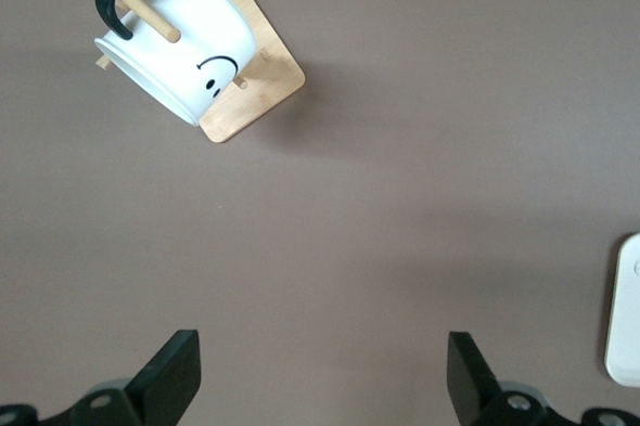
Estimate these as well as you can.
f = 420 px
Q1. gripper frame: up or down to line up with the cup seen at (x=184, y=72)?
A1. up

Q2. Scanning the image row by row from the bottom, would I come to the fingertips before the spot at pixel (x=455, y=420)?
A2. no

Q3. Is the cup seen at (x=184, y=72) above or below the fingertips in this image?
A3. above

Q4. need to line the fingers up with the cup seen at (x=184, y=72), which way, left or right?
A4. left

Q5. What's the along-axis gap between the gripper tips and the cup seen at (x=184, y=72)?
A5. roughly 6.1 in

